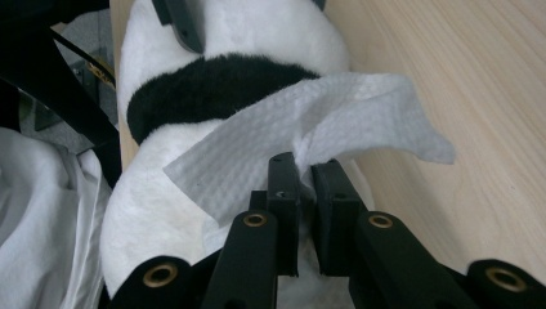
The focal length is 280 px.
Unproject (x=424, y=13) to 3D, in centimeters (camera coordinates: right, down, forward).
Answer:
(13.8, -12.9, 25.2)

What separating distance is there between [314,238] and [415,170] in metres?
0.144

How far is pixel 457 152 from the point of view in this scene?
200 millimetres

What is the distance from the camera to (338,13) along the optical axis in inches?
10.69

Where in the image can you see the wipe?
(322, 121)

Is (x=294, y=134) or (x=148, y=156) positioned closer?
(x=294, y=134)

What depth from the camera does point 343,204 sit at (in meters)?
0.075

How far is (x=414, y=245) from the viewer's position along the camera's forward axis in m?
0.061

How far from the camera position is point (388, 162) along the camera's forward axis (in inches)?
8.15

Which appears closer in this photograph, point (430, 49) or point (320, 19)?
point (320, 19)

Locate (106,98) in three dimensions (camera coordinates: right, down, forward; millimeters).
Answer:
(-733, -252, 1229)

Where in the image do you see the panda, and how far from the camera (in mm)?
[213, 97], 146 mm

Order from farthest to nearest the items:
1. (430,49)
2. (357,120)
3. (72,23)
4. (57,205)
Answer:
(72,23) > (57,205) > (430,49) > (357,120)

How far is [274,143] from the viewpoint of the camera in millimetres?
117

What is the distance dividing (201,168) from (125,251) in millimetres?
61

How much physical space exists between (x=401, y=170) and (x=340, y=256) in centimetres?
14.7

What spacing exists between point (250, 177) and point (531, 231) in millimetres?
184

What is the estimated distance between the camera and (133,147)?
257 millimetres

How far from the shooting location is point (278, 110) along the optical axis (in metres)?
0.112
